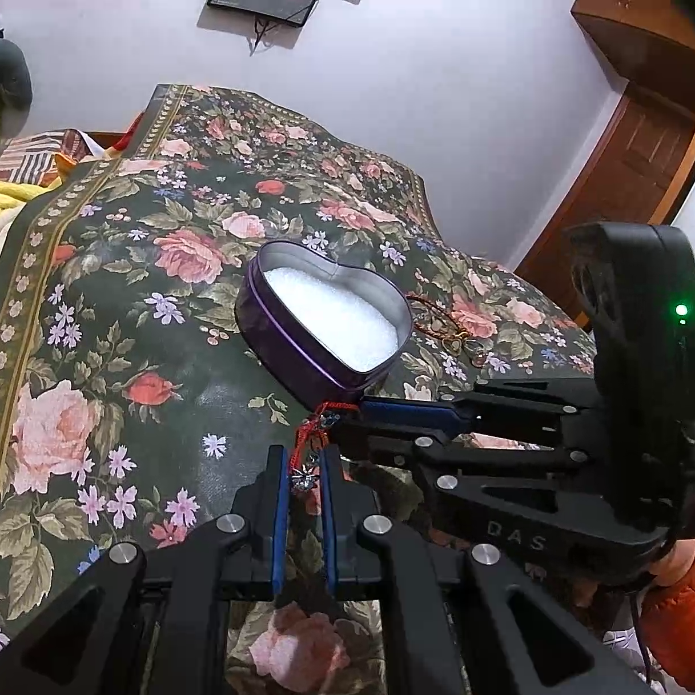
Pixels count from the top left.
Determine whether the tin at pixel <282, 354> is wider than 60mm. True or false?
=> True.
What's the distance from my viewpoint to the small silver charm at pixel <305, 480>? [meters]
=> 0.14
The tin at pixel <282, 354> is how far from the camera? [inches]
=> 7
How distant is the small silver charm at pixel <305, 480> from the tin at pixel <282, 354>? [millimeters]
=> 60
